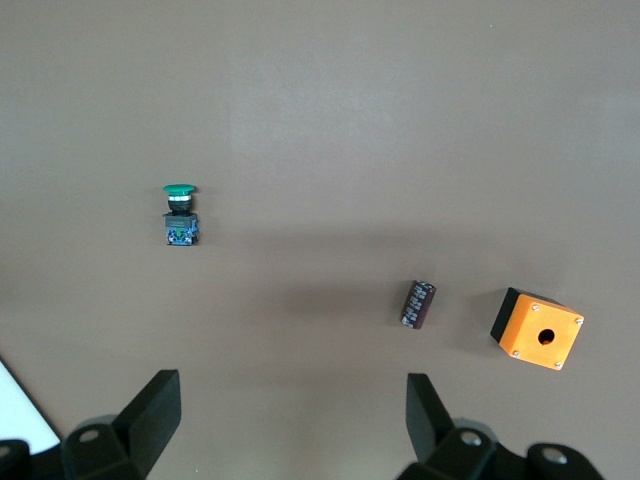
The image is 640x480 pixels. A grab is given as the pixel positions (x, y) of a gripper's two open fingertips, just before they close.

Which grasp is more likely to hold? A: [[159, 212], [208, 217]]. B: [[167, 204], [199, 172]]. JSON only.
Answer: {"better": "A", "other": "slips"}

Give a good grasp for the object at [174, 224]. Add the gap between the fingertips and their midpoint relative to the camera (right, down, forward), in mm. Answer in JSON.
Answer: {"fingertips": [[161, 213], [205, 215]], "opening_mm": 60, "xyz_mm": [-187, -36, 520]}

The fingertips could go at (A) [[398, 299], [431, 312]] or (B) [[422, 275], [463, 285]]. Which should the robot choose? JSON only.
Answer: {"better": "A", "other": "slips"}

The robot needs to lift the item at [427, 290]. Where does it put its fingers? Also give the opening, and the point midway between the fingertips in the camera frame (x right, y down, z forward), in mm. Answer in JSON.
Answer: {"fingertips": [[400, 297], [432, 307]], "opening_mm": 48, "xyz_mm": [131, 85, 539]}

